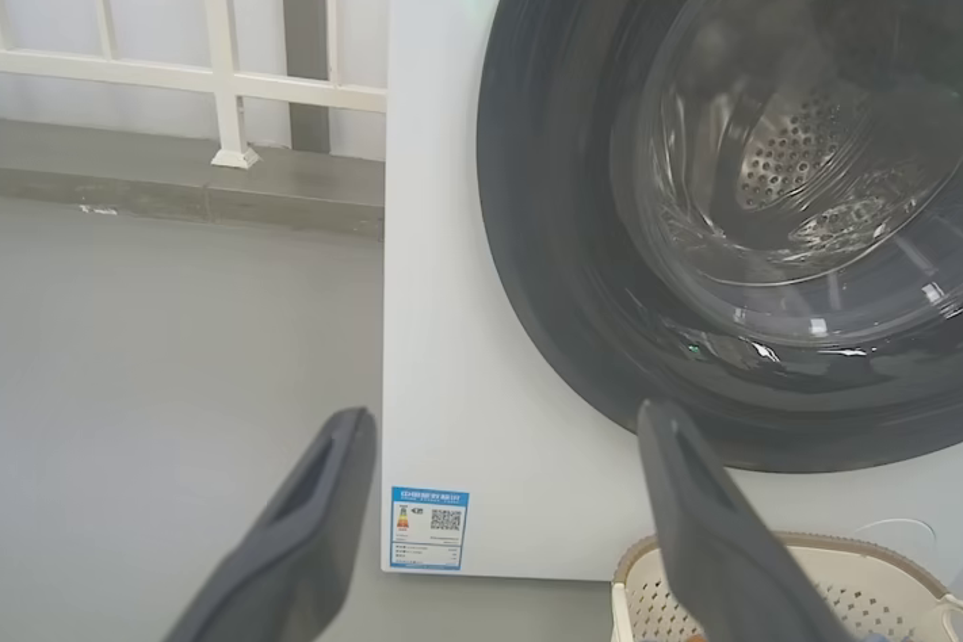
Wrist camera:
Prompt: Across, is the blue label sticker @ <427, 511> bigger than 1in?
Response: Yes

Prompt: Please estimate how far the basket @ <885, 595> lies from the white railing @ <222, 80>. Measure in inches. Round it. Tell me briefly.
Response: 47in or so.

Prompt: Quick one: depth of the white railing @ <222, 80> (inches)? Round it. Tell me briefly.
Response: Close to 45in.

